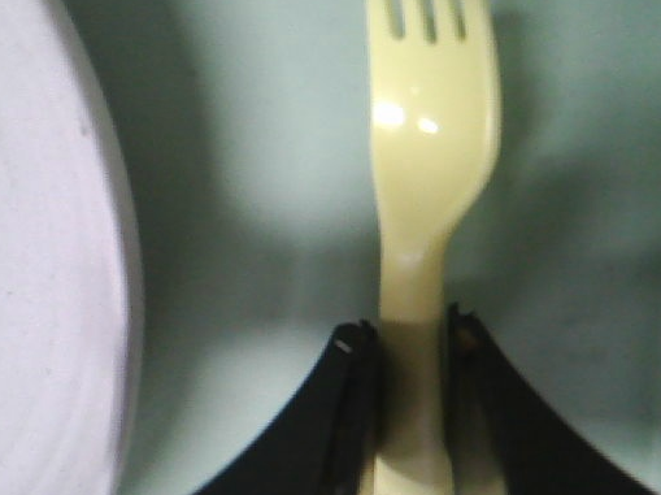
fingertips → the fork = 5.1 cm.
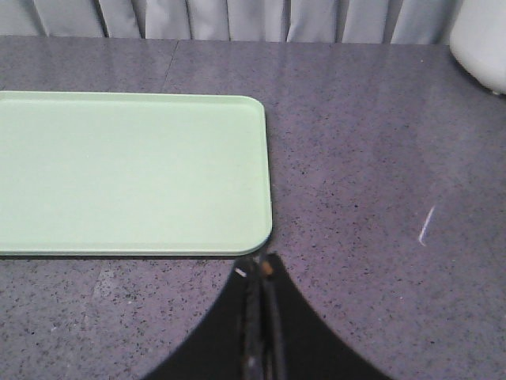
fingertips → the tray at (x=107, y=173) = 33.8 cm.
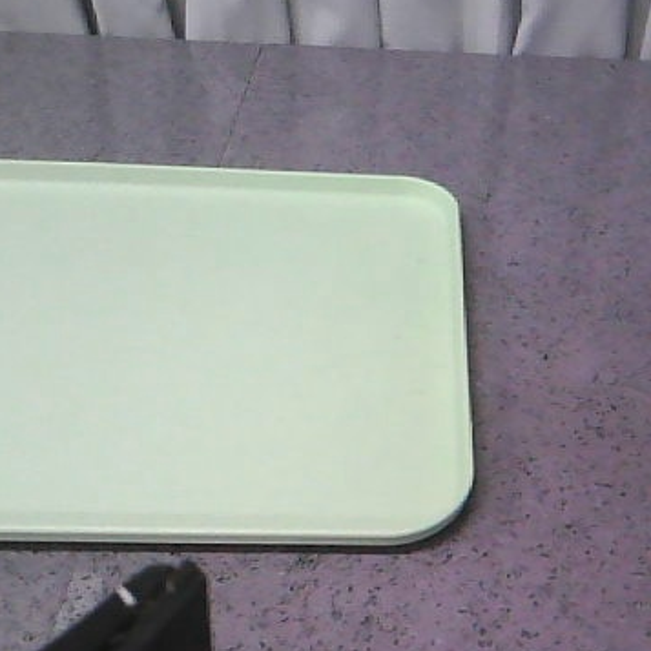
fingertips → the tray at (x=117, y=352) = 33.5 cm.
